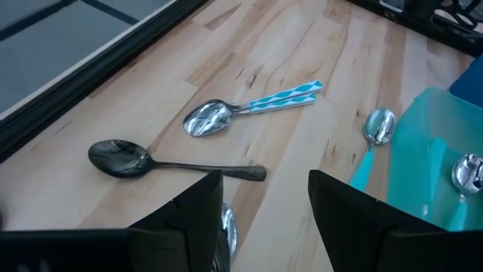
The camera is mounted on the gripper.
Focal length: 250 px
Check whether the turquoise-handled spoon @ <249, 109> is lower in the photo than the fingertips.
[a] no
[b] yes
[a]
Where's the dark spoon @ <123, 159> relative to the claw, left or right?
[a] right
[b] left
[b]
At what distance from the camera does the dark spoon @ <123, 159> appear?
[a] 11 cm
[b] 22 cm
[b]
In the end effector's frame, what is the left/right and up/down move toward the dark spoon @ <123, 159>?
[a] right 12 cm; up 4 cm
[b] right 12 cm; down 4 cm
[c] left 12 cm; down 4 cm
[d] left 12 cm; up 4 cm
[c]
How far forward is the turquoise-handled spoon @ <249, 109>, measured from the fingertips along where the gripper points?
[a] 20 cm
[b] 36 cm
[a]
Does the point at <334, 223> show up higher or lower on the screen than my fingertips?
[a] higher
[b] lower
[b]
